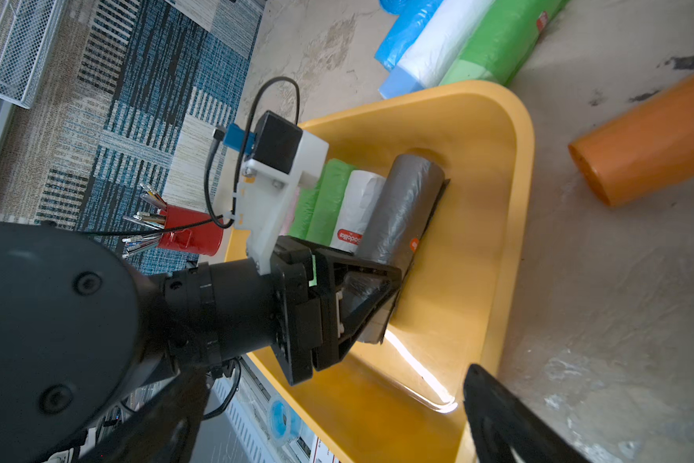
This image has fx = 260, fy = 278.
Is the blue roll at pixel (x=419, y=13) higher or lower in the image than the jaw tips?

Higher.

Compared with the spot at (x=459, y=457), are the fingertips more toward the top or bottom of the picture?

Top.

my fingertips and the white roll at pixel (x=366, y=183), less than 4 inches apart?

No.

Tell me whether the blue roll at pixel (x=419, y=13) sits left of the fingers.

No.

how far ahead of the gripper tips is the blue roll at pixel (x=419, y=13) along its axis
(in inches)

Approximately 10.1 inches.

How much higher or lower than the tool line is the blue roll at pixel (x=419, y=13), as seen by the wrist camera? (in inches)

Up 5.9 inches.

